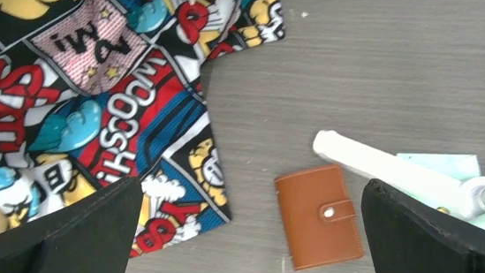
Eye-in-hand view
[request] Edge to edge, how wide is the card holder? Use centimeters.
[reply] Close to 7.8 cm.
[request] If you stretched a string from the card holder at (316,207) straight to the comic-print cloth at (50,43), how long would it be? Use centimeters.
[reply] About 30.4 cm, straight-line.
[request] Looking at this photo, what's the depth of the card holder? Use centimeters.
[reply] 41.6 cm from the camera.
[request] Estimate depth: the comic-print cloth. Use centimeters.
[reply] It's 33.3 cm away.
